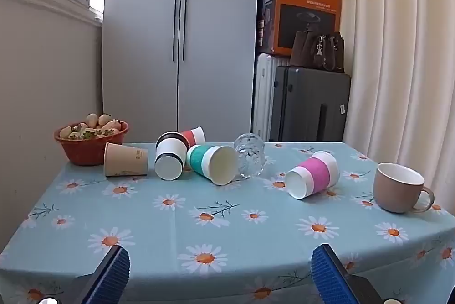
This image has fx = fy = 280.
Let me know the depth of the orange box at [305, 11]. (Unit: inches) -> 54.4 in
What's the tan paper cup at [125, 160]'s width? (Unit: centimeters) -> 5.9 cm
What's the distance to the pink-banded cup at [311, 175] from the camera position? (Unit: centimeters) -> 46.9 cm
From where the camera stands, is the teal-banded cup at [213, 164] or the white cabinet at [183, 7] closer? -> The teal-banded cup
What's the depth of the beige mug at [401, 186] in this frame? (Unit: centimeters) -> 41.1 cm
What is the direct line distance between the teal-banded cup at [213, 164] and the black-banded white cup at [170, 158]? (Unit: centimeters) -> 8.3 cm
